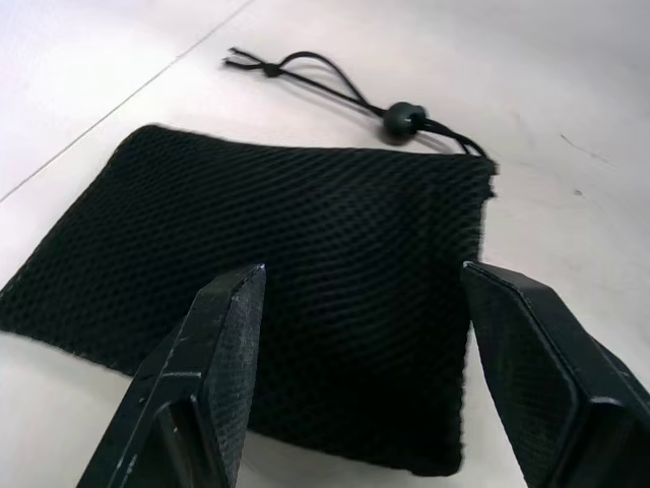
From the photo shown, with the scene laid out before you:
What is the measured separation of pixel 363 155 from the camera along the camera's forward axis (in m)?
0.141

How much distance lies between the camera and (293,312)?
11.3 cm

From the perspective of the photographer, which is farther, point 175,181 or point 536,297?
point 175,181

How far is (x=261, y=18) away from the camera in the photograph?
8.77 inches

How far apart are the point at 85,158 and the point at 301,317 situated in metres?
0.141

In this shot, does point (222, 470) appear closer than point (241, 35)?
Yes

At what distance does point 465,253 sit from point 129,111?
17.5cm

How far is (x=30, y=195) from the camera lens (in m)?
0.175

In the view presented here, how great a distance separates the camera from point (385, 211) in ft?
0.412

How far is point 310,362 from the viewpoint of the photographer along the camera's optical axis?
0.104 meters

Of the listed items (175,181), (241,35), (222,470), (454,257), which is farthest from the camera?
(241,35)

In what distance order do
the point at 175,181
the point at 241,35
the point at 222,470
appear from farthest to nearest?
the point at 241,35 > the point at 175,181 > the point at 222,470

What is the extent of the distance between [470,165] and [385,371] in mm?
71

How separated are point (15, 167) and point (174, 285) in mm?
126

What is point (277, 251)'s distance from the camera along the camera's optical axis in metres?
0.125

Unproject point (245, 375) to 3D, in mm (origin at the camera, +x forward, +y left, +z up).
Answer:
(76, 15, -25)

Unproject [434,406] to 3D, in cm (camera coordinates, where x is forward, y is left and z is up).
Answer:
(9.6, -2.6, -3.9)

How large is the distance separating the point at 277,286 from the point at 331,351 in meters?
0.026

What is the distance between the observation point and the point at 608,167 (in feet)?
0.497

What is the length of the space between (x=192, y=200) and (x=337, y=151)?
55 millimetres

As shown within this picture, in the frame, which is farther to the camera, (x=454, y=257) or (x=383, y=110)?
(x=383, y=110)

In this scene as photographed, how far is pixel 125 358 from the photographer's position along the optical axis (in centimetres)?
11.9

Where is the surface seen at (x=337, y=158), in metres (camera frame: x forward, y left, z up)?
(0.142, -0.004, 0.031)
